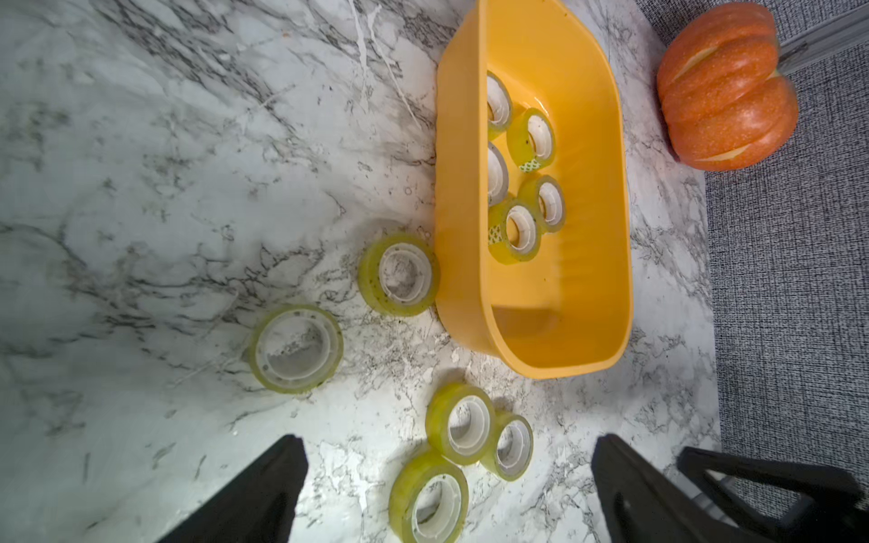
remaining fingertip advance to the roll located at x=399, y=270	10.2 centimetres
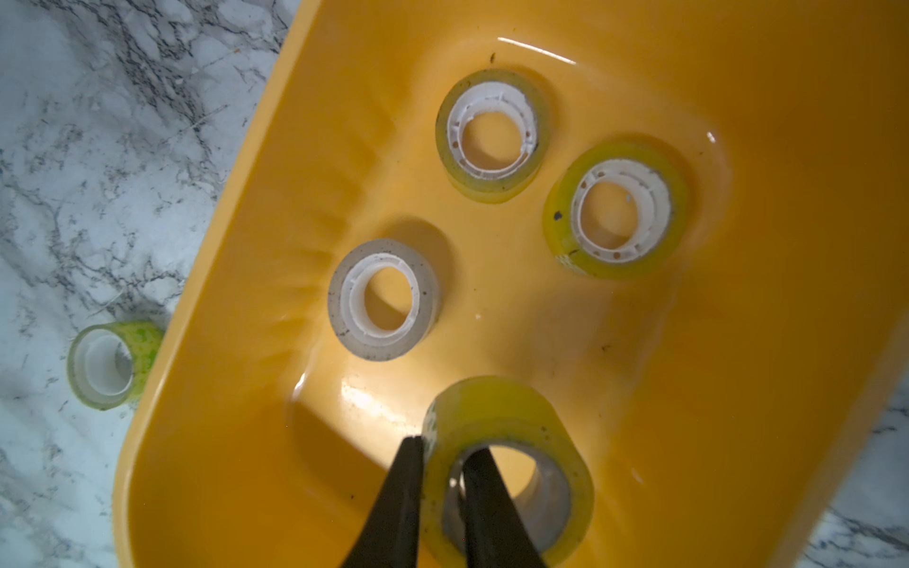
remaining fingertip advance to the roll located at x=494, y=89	8.2 centimetres
